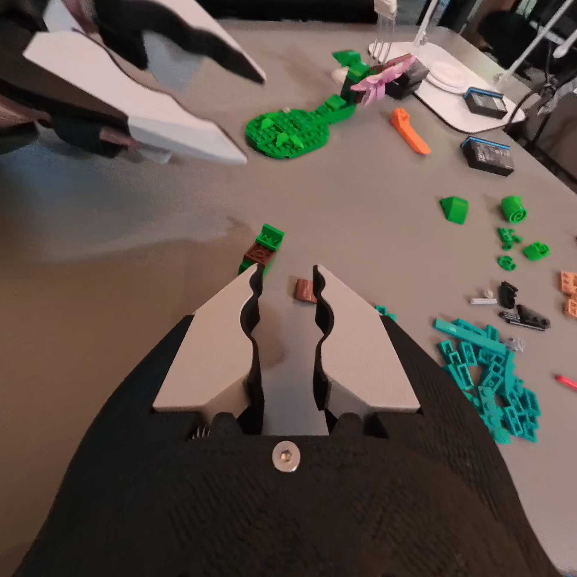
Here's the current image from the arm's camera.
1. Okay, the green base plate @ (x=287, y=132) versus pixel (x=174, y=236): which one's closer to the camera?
pixel (x=174, y=236)
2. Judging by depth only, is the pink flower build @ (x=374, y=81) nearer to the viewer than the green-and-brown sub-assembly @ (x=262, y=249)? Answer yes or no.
No.
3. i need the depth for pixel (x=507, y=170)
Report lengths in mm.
282
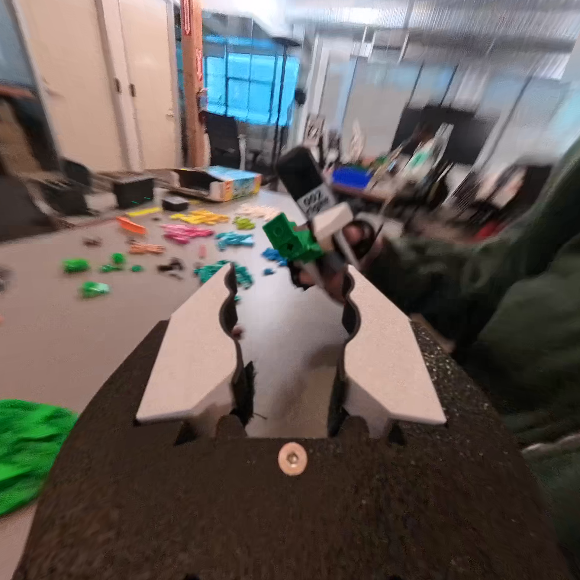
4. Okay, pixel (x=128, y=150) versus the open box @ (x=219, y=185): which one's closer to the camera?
open box @ (x=219, y=185)
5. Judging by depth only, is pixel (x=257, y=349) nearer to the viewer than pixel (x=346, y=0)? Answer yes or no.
Yes.
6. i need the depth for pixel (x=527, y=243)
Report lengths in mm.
242
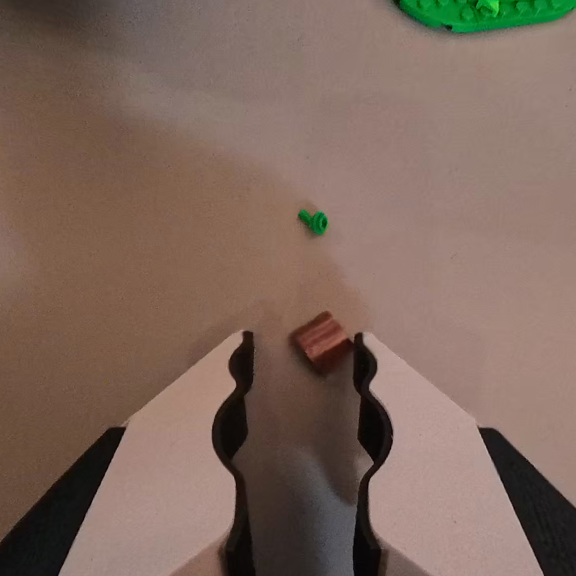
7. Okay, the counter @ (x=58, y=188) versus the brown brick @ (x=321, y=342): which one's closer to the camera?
brown brick
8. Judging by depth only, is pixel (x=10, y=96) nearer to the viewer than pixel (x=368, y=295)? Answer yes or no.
No.
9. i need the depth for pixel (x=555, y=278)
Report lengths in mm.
169
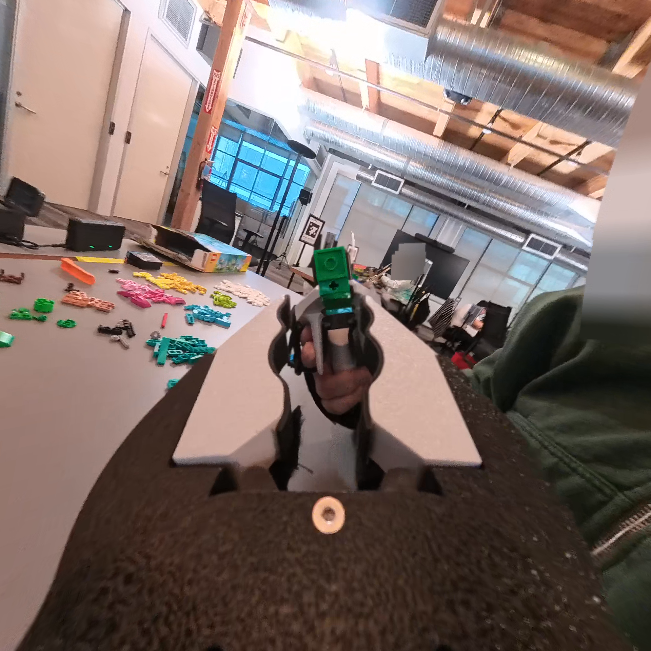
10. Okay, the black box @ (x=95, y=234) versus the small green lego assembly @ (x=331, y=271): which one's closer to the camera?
small green lego assembly
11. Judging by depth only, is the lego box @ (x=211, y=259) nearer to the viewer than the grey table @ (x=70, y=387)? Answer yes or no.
No.
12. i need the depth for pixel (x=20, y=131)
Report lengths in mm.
2853
